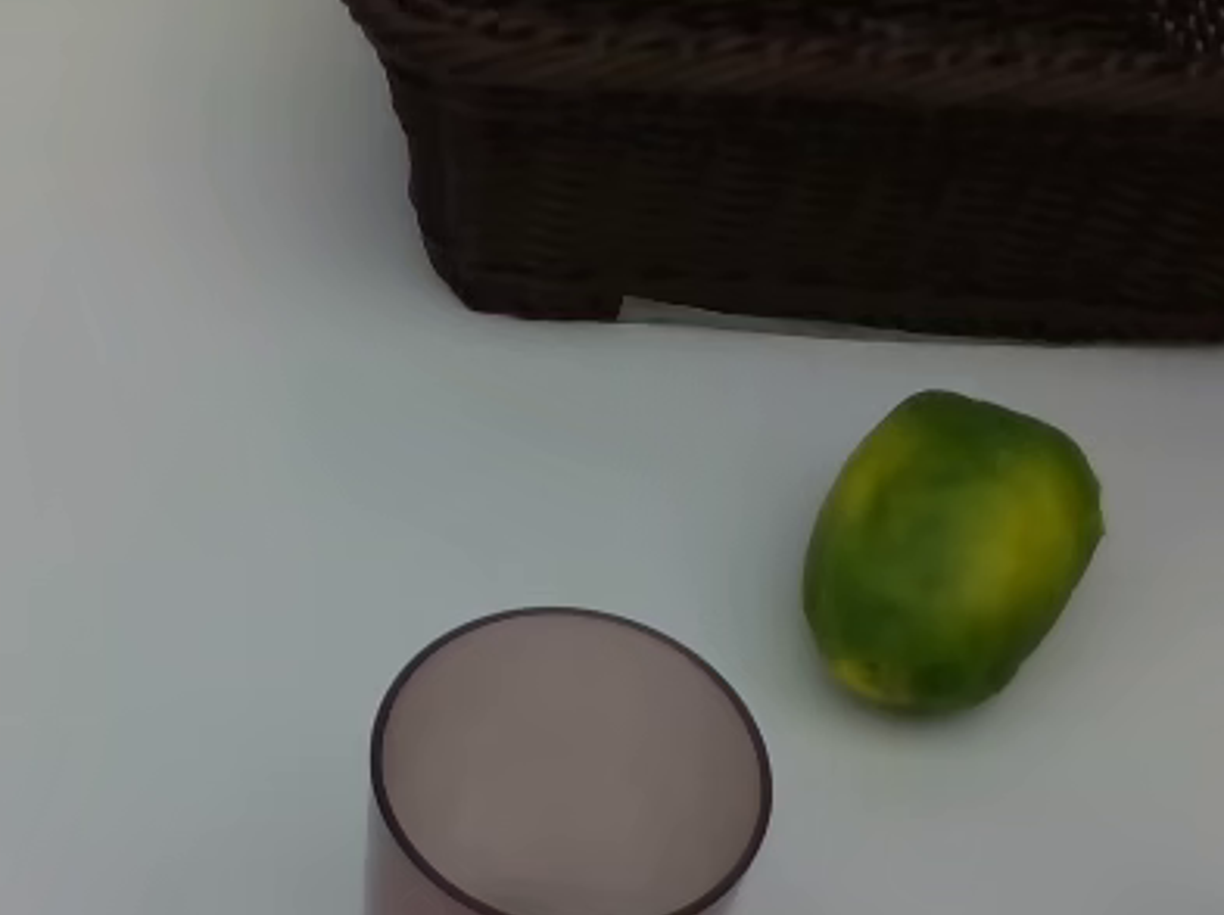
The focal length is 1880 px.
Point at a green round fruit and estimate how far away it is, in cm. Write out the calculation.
Position in the image: (951, 552)
Endpoints: (859, 697), (1024, 415)
Apparent size = √((1024 − 859)² + (697 − 415)²) = 327 px
Physical size ≈ 7.6 cm
Depth = focal length × physical size / apparent size = 1880 × 7.6 / 327 = 43.7 cm
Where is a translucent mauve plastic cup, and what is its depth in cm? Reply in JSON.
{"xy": [562, 866], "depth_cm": 38.6}
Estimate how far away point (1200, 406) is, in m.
0.540
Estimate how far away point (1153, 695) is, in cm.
47.7
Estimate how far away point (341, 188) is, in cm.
56.6
